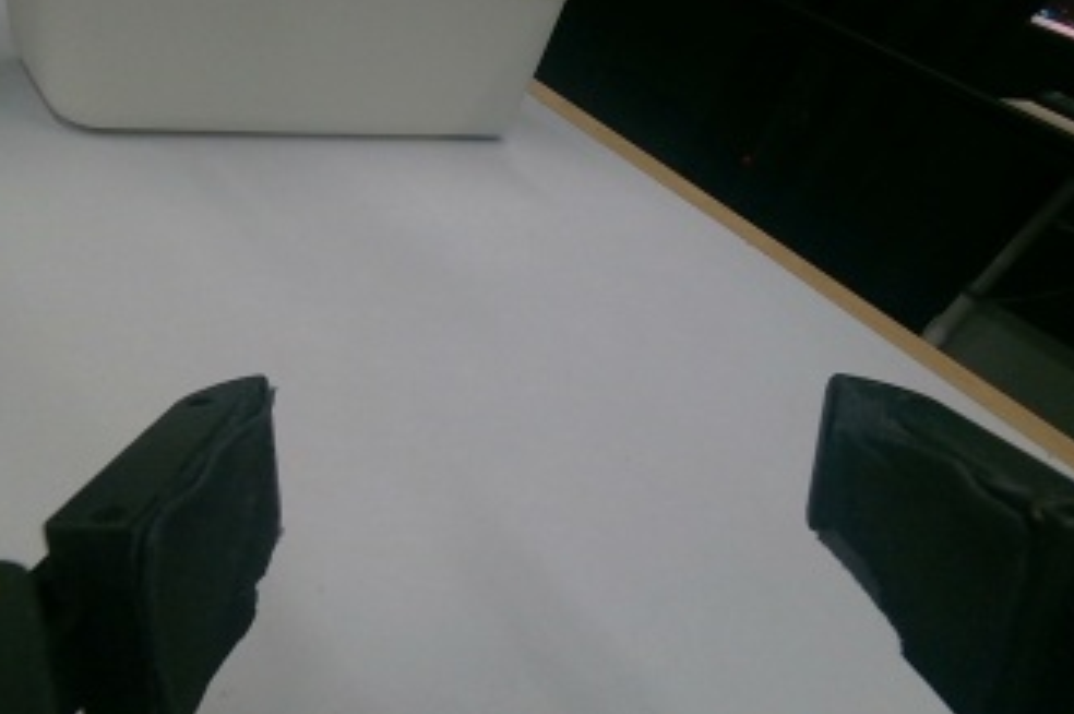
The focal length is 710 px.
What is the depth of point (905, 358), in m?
0.400
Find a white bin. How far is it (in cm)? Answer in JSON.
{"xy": [237, 54], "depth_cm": 31.9}
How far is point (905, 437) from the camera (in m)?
0.080
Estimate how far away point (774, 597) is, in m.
0.224
